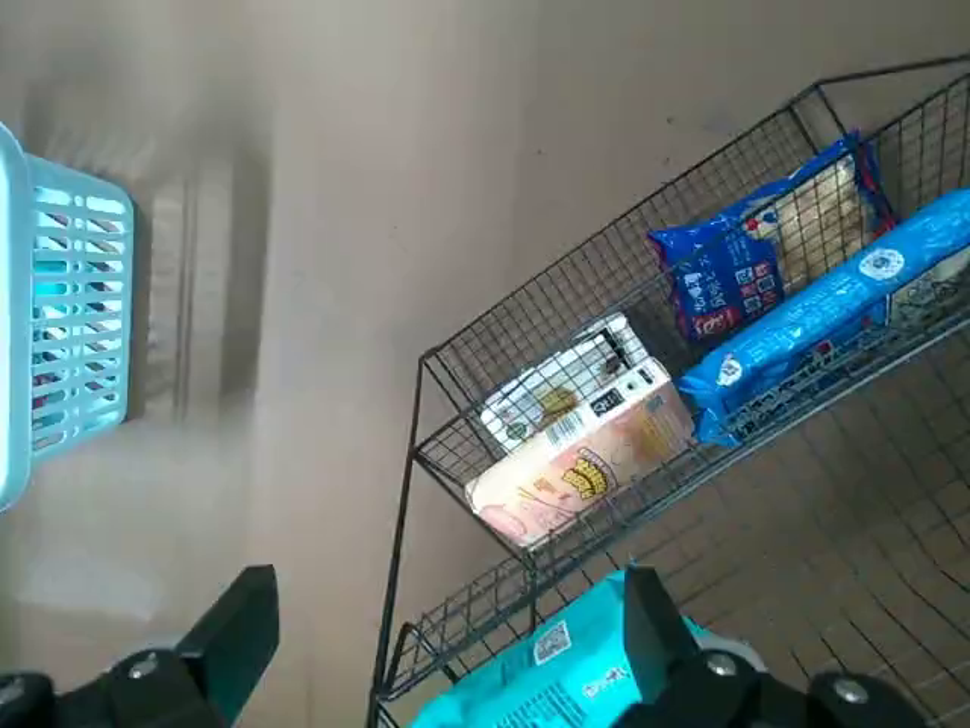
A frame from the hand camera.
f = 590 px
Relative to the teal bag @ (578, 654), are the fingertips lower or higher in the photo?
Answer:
In the photo, the fingertips appear higher than the teal bag @ (578, 654).
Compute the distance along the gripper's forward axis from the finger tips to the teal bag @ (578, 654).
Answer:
Close to 4.8 cm.
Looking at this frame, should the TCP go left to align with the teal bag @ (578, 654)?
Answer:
no
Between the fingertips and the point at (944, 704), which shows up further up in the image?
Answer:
In the image, the fingertips appear further up.
